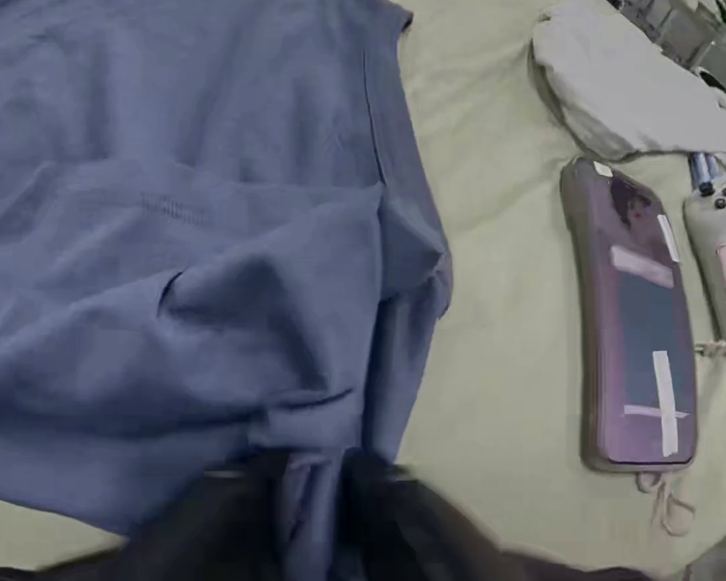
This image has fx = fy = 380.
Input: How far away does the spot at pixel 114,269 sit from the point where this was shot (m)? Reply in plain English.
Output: Approximately 0.104 meters.
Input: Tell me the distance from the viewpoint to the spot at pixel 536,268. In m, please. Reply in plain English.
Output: About 0.168 meters from the camera.
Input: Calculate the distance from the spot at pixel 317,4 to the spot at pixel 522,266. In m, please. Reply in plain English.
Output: My estimate is 0.222 meters.
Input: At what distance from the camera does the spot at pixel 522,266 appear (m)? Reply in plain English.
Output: Estimated at 0.166 meters.
